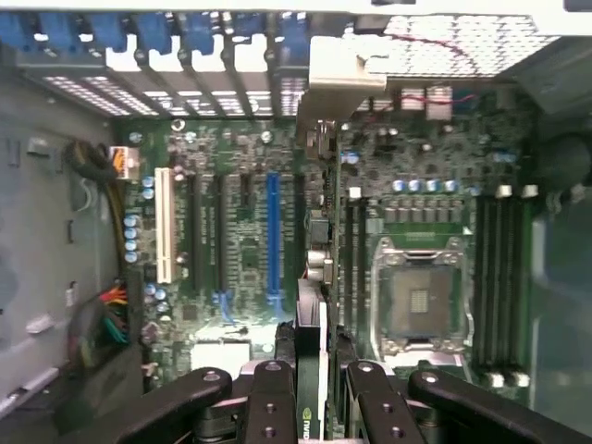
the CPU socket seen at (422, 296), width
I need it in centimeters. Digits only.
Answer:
7.9
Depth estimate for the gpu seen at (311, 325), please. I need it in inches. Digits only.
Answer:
5.1
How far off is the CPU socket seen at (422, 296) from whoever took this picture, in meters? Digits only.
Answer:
0.289
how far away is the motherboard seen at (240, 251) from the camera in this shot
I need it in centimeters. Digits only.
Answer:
28.5
